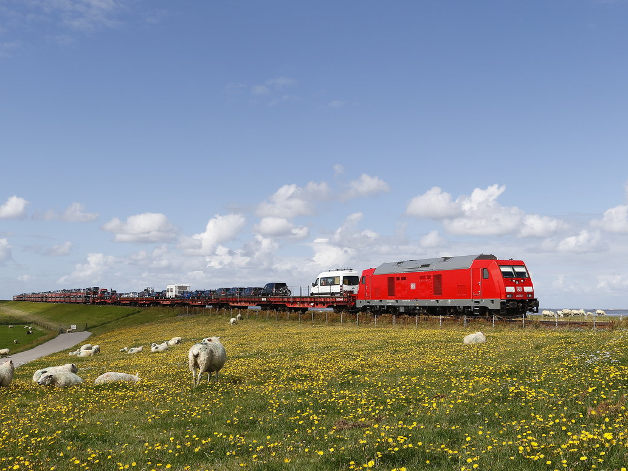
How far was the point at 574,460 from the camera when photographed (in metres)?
8.63

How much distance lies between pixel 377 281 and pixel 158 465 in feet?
161

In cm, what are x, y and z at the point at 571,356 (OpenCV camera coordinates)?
(1123, 531, 2047)

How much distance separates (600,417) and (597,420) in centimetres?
21

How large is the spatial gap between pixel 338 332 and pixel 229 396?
25.9m

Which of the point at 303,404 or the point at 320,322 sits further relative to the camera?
the point at 320,322

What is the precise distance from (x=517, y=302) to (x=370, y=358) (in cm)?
2388

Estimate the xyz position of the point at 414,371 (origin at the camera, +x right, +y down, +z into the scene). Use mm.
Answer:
(4274, 5810, 19856)

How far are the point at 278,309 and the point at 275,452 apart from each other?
64.0 m

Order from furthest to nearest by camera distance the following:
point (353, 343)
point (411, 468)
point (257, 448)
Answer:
point (353, 343) → point (257, 448) → point (411, 468)

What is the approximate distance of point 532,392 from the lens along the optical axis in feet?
46.7

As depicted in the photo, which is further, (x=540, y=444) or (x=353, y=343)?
(x=353, y=343)

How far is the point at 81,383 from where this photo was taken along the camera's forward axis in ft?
71.9

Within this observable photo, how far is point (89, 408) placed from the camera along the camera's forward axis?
16.1 m

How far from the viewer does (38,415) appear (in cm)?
1514

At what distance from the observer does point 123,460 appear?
33.8 ft

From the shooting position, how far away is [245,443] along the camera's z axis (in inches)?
433

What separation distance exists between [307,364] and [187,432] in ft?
38.9

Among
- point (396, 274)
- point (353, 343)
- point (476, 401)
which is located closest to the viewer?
point (476, 401)

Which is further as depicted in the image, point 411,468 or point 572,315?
point 572,315

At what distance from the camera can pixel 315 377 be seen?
19.6m

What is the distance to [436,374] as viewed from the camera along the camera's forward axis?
1879 cm

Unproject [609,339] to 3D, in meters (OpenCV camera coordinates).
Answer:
(16.07, 5.69, 25.52)
